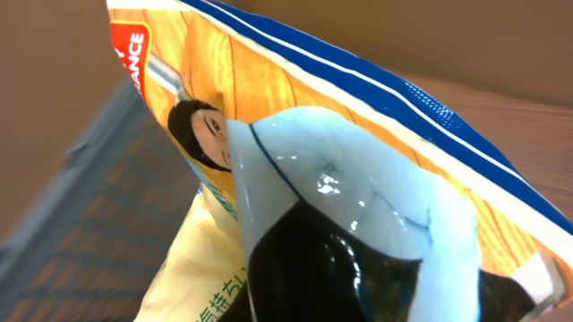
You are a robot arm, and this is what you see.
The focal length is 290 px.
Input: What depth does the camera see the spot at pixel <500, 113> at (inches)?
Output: 21.3 in from the camera.
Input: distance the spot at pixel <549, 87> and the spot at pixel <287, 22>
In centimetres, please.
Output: About 51.9 cm apart.
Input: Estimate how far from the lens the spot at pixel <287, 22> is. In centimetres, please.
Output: Roughly 65.1 cm from the viewpoint.
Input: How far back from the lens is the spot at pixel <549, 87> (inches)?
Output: Around 20.3 in.
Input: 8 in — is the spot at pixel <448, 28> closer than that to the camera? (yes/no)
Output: no
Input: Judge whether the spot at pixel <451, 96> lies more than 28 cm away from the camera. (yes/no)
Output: yes
